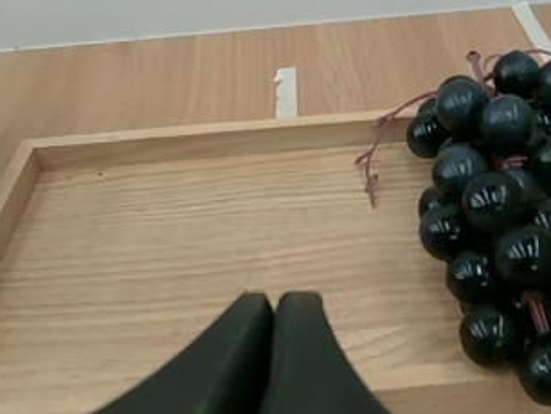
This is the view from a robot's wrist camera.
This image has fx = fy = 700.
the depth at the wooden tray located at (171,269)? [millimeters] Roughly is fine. Approximately 300 mm
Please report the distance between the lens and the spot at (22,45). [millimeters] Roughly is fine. Approximately 492 mm
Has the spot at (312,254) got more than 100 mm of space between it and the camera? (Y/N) Y
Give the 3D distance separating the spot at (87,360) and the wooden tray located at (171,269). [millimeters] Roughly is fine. Approximately 49 mm
